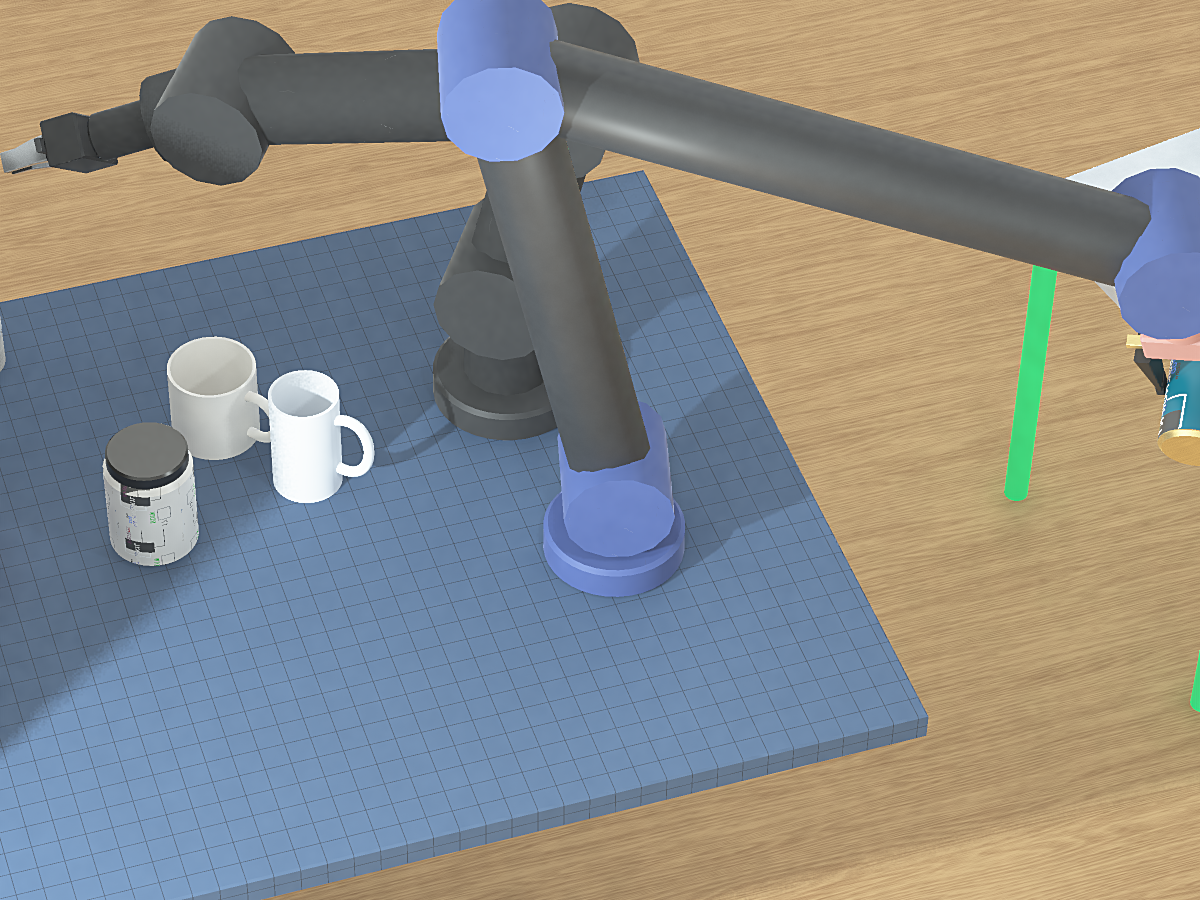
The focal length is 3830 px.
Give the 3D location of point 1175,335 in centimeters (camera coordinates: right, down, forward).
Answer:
(48.8, -9.7, 325.2)

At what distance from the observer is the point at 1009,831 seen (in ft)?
13.736

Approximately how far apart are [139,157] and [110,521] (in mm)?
1524

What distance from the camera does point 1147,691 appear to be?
170.71 inches

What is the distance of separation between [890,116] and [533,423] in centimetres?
153.2

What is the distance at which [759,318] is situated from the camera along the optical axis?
4.769 meters

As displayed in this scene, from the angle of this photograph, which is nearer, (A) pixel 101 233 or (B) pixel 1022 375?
(B) pixel 1022 375

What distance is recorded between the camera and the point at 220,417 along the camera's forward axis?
3599mm

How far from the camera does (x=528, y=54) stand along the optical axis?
310.6 centimetres

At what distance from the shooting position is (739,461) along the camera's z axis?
11.964ft

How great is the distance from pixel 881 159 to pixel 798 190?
73 mm

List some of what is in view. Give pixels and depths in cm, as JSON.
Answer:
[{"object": "jar", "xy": [150, 494], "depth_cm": 346.6}]

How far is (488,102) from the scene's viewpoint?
310.9cm

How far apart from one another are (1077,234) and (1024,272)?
1638mm

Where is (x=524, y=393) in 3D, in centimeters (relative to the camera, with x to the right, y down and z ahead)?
(-7.2, -5.4, 365.8)

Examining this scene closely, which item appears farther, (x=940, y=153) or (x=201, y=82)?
(x=201, y=82)

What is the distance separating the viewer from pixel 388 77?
11.406 ft

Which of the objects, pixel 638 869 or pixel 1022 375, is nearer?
pixel 638 869
